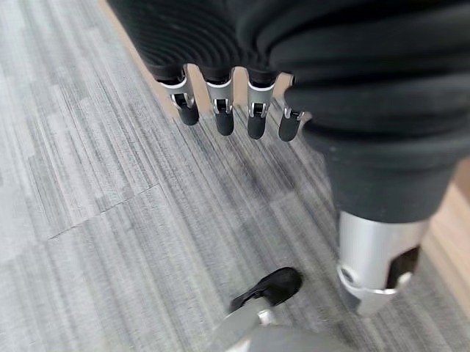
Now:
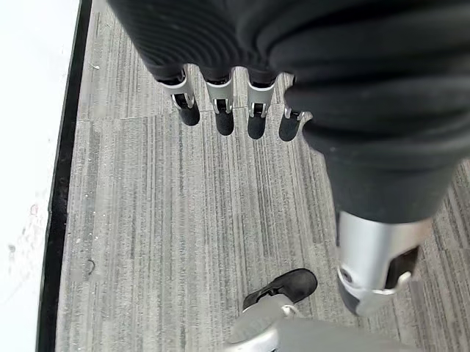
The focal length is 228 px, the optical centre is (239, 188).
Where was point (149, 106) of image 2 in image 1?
[8, 246]
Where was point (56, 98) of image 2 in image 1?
out of view
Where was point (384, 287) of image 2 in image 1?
on the gripper
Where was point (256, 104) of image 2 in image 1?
on the gripper
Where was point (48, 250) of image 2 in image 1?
out of view
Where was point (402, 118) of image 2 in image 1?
on the gripper
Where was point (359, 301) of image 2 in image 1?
on the gripper
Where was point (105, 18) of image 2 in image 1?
out of view
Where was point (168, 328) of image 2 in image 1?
out of view
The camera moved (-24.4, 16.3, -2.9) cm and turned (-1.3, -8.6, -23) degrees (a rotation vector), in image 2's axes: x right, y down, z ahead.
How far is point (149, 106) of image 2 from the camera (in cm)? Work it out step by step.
Match in image 1: (8, 246)
Lens distortion: small
Corrected for the turn = (8, 246) rotated by (1.3, 8.6, 23) degrees = (66, 157)
Shift in x = 66 − 149 = -83 px
Pixels from centre = 66 − 239 = -173 px
Depth = (focal length × move right − pixels from centre × move ahead) ÷ shift = (228 × (-24.4) − (-173) × (-2.9)) ÷ (-83) = (-5563.2 − 501.7) ÷ (-83) = -6064.9 ÷ (-83) = 73.1 cm
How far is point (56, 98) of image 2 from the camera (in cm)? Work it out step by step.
Match in image 1: out of view, so can't triangulate
Estimated depth ≈ 67.1 cm
